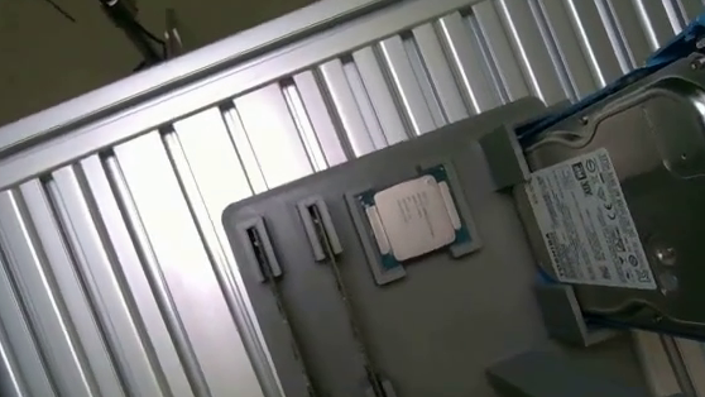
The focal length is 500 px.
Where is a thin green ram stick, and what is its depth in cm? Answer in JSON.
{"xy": [351, 326], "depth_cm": 29.5}
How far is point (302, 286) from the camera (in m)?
0.30
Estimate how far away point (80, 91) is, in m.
1.19
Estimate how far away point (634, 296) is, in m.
0.21
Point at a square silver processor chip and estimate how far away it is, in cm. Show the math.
Location: (416, 219)
Edges: (401, 182), (427, 252)
Size in the image = √((427 - 401)² + (252 - 182)²) = 75 px
Physical size ≈ 4.3 cm
Depth = focal length · physical size / size in the image = 500 · 4.3 / 75 = 28.7 cm
